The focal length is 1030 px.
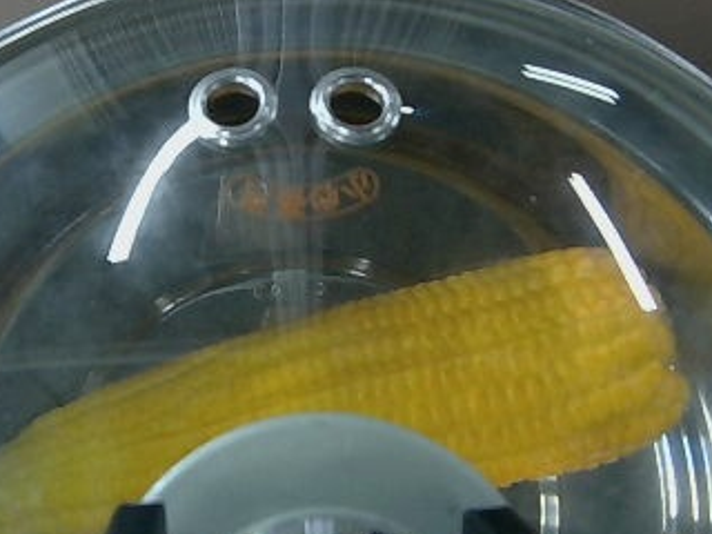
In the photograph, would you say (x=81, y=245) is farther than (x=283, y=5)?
Yes

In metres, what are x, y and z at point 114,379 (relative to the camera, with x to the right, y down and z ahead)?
(-0.054, 0.025, 0.231)

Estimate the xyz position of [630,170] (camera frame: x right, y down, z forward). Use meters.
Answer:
(0.056, -0.020, 0.216)

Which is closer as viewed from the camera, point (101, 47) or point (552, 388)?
point (101, 47)

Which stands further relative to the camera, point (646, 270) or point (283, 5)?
point (646, 270)

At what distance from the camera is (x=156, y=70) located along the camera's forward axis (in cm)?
20.8

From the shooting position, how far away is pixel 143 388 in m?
0.230

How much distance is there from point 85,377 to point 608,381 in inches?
4.52

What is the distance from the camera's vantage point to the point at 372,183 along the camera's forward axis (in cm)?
22.7

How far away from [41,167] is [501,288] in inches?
4.12

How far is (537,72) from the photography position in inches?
8.21

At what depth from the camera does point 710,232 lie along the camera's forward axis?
0.704 feet

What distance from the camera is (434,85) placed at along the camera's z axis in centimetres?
21.4

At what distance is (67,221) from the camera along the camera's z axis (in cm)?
22.1

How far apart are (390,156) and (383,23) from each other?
0.102 ft

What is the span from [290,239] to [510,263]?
49 mm

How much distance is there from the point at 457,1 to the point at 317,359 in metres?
0.084

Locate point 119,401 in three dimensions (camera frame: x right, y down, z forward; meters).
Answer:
(-0.053, 0.030, 0.230)

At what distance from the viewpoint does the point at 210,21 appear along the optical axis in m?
0.204

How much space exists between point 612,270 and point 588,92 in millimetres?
44

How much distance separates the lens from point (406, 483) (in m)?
0.156
